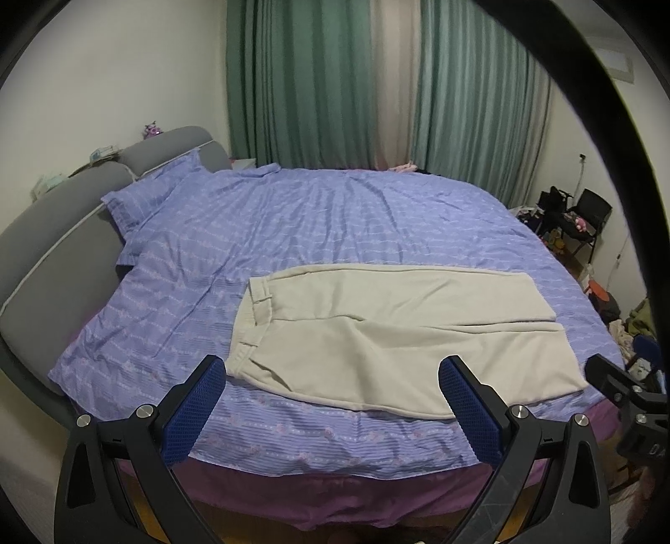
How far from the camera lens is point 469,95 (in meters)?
1.712

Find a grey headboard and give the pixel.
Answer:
[50, 221]

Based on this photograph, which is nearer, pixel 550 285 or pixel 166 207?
pixel 550 285

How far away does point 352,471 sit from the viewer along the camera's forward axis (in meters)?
0.369

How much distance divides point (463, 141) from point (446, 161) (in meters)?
0.292

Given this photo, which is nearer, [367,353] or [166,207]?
[367,353]

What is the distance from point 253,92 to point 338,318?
7.752 feet

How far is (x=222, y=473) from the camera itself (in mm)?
356

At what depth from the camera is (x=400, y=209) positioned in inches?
42.44

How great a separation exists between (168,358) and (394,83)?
253.4cm

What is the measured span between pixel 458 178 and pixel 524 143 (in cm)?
101.8

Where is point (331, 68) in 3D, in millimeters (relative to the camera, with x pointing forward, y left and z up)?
(1710, 5, 1927)

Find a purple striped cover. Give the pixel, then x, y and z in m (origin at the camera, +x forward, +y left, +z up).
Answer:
(335, 217), at (0.985, -0.012, 0.258)

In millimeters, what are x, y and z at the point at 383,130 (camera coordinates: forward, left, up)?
(2064, -481, 1430)

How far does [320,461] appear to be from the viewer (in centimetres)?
37.1

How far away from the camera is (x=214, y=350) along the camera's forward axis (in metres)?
0.543

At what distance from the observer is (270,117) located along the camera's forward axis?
1.990m

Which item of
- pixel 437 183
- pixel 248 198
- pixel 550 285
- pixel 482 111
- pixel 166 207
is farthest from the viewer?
pixel 482 111

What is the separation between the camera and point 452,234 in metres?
0.939
